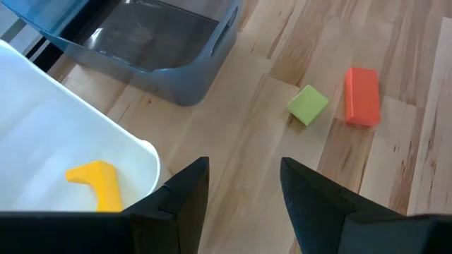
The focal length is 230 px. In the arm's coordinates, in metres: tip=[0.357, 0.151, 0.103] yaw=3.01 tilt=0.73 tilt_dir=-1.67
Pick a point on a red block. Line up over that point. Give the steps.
Red block: pixel (361, 77)
Where the gripper would land: (242, 195)
Gap right in the picture ≈ 0.131 m
Gap up in the picture ≈ 0.120 m
Picture right, in the arm's axes = (cos(yaw), sin(yaw)) = (cos(3.01), sin(3.01)) = (-0.991, 0.131)
Picture up, in the arm's axes = (-sin(yaw), cos(yaw)) = (-0.131, -0.991)
Move = gap right × picture right + gap up × picture up = 0.131 × (-0.991, 0.131) + 0.120 × (-0.131, -0.991) = (-0.146, -0.102) m
Target = tip + move = (0.357, 0.151) + (-0.146, -0.102) = (0.211, 0.049) m
Distance to move = √((-0.146)² + (-0.102)²) = 0.178 m
Lined up before the move (within 0.02 m)? 0.178 ≥ 0.02, so no
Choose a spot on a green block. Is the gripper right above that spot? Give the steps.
Green block: pixel (308, 104)
Where the gripper would land: (242, 195)
Gap right in the picture ≈ 0.068 m
Gap up in the picture ≈ 0.087 m
Picture right, in the arm's axes = (cos(yaw), sin(yaw)) = (cos(3.01), sin(3.01)) = (-0.991, 0.131)
Picture up, in the arm's axes = (-sin(yaw), cos(yaw)) = (-0.131, -0.991)
Move = gap right × picture right + gap up × picture up = 0.068 × (-0.991, 0.131) + 0.087 × (-0.131, -0.991) = (-0.079, -0.077) m
Target = tip + move = (0.357, 0.151) + (-0.079, -0.077) = (0.278, 0.074) m
Distance to move = √((-0.079)² + (-0.077)²) = 0.110 m
Lined up (within 0.02 m)? 0.110 ≥ 0.02, so no
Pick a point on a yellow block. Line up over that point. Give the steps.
Yellow block: pixel (96, 173)
Where the gripper would land: (242, 195)
Gap right in the picture ≈ -0.132 m
Gap up in the picture ≈ 0.016 m
Picture right, in the arm's axes = (cos(yaw), sin(yaw)) = (cos(3.01), sin(3.01)) = (-0.991, 0.131)
Picture up, in the arm's axes = (-sin(yaw), cos(yaw)) = (-0.131, -0.991)
Move = gap right × picture right + gap up × picture up = -0.132 × (-0.991, 0.131) + 0.016 × (-0.131, -0.991) = (0.129, -0.033) m
Target = tip + move = (0.357, 0.151) + (0.129, -0.033) = (0.486, 0.118) m
Distance to move = √(0.129² + (-0.033)²) = 0.133 m
Lined up before the move (within 0.02 m)? 0.133 ≥ 0.02, so no
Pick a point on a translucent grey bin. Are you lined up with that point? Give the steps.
Translucent grey bin: pixel (157, 43)
Where the gripper would land: (242, 195)
Gap right in the picture ≈ -0.101 m
Gap up in the picture ≈ 0.180 m
Picture right, in the arm's axes = (cos(yaw), sin(yaw)) = (cos(3.01), sin(3.01)) = (-0.991, 0.131)
Picture up, in the arm's axes = (-sin(yaw), cos(yaw)) = (-0.131, -0.991)
Move = gap right × picture right + gap up × picture up = -0.101 × (-0.991, 0.131) + 0.180 × (-0.131, -0.991) = (0.077, -0.192) m
Target = tip + move = (0.357, 0.151) + (0.077, -0.192) = (0.434, -0.041) m
Distance to move = √(0.077² + (-0.192)²) = 0.207 m
Lined up (within 0.02 m)? 0.207 ≥ 0.02, so no
